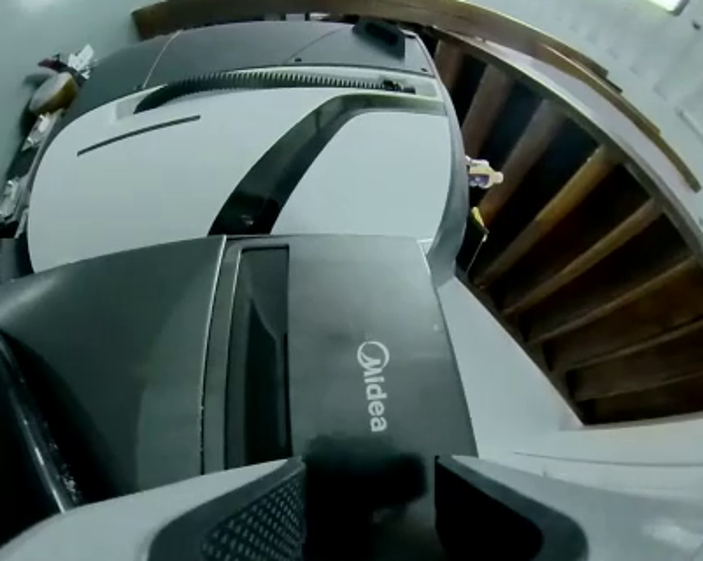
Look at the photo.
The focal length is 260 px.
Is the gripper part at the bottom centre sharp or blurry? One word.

Blurry

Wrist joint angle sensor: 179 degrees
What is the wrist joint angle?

The wrist joint angle is 179 degrees.

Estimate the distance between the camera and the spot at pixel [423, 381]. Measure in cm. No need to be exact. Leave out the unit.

12

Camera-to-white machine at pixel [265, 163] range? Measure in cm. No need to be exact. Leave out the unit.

38

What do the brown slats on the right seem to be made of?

They seem to be made of wood.

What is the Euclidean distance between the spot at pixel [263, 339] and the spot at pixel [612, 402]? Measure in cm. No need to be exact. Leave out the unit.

216

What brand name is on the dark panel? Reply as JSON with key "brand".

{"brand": "Midea"}

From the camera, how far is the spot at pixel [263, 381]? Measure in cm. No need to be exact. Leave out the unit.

12

